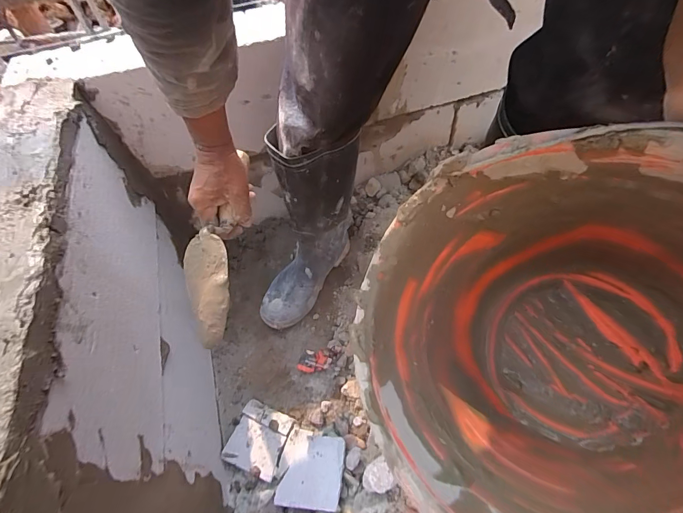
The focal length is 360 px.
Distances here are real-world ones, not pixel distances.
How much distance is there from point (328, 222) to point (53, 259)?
378 millimetres

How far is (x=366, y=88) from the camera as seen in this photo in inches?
17.04

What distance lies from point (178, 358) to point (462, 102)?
689mm

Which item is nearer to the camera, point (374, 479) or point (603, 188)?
point (603, 188)

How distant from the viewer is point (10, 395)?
272 mm

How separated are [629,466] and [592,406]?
0.05 metres

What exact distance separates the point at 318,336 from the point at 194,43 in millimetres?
533

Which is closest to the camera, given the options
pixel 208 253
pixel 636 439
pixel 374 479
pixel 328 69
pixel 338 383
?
pixel 636 439

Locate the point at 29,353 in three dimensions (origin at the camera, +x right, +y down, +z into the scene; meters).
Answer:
(-0.251, 0.078, 0.295)

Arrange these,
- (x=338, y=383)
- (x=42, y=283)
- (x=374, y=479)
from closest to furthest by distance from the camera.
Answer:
1. (x=42, y=283)
2. (x=374, y=479)
3. (x=338, y=383)

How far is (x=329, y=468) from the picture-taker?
545 mm

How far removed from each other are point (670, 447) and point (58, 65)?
0.79 meters

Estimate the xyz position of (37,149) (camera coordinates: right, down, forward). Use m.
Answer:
(-0.349, -0.122, 0.421)

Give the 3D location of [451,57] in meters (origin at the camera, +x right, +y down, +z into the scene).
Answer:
(0.193, -0.347, 0.630)

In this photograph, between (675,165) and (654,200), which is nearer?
(675,165)

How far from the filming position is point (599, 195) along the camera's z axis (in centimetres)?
23.1

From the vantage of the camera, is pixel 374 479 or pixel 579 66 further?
pixel 374 479

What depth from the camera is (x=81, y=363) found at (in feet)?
1.15

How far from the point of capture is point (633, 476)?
9.87 inches

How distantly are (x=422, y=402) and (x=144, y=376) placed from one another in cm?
35.3

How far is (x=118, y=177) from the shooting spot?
0.55 meters

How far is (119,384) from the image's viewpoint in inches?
15.53

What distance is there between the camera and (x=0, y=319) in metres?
0.31
